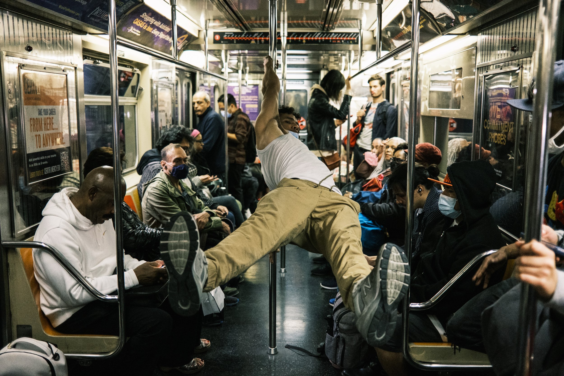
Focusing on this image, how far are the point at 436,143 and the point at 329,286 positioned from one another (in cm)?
235

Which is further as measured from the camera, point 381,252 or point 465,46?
point 465,46

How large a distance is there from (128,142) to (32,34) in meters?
2.71

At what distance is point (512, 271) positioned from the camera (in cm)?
256

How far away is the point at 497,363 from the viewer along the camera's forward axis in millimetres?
1716

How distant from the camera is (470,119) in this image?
4512 millimetres

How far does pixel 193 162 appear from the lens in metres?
5.86

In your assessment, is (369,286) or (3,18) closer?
(369,286)

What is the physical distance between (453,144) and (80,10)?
355 cm

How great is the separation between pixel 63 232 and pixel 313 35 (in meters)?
4.51

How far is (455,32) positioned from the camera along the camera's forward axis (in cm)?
439

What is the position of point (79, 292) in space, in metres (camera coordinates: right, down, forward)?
(-1.07, 0.55, 2.53)

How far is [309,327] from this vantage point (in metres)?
3.84

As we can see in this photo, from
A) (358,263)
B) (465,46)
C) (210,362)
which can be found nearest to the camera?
(358,263)

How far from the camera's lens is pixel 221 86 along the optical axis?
29.5 ft

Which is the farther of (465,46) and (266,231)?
(465,46)

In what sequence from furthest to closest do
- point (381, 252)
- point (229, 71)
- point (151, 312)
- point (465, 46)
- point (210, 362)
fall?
point (229, 71) → point (465, 46) → point (210, 362) → point (151, 312) → point (381, 252)

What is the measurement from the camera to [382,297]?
1.84 m

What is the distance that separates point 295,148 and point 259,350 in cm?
150

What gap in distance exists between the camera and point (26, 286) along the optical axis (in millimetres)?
2629

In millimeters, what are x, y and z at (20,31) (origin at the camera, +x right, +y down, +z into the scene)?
(-1606, -963, 2951)

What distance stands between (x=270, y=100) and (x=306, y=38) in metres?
3.38

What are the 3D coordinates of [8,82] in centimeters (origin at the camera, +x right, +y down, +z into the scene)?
(-161, -62, 283)
